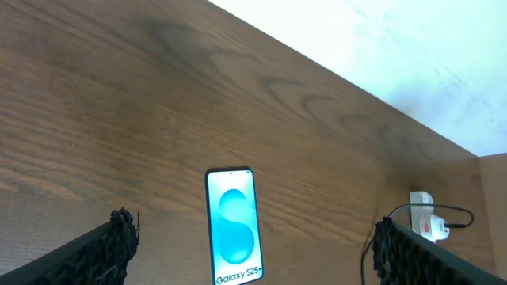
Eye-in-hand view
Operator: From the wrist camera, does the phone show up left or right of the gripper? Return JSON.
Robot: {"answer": "left"}
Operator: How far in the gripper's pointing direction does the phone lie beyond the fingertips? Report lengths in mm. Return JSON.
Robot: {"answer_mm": 210}
